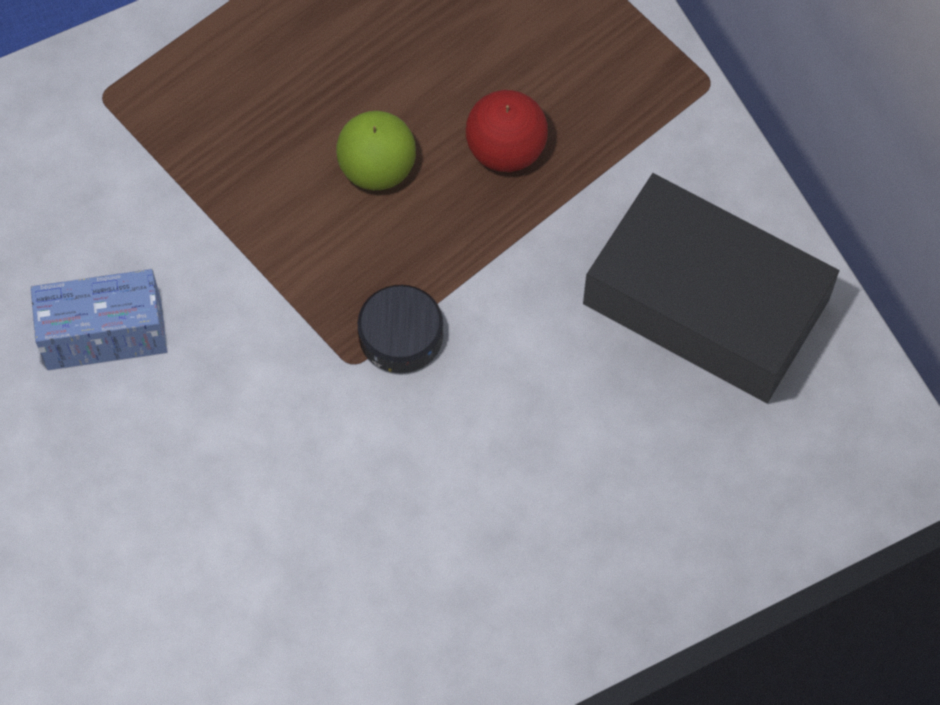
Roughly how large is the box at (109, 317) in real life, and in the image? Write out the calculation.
True size ~ 12.4 cm
Endpoints: (34, 328), (162, 310)
Size in pixels = sqrt((162 - 34)**2 + (328 - 310)**2) = 129 px
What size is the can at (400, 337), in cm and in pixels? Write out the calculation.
True size ~ 8.9 cm
Endpoints: (400, 284), (400, 373)
Size in pixels = 373 - 284 = 89 px
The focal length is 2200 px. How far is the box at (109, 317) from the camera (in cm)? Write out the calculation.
Depth = focal length * true size / size in pixels = 2200 * 12.4 / 129 = 211.5 cm
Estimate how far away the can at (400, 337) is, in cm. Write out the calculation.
Depth = focal length * true size / size in pixels = 2200 * 8.9 / 89 = 220.0 cm
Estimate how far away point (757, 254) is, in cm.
216.5
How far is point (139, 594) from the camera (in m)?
2.09
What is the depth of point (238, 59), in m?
2.34
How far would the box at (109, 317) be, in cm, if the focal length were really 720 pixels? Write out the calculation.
Depth = focal length * true size / size in pixels = 720 * 12.4 / 129 = 69.2 cm
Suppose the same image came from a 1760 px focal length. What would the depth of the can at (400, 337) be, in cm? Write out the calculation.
Depth = focal length * true size / size in pixels = 1760 * 8.9 / 89 = 176.0 cm
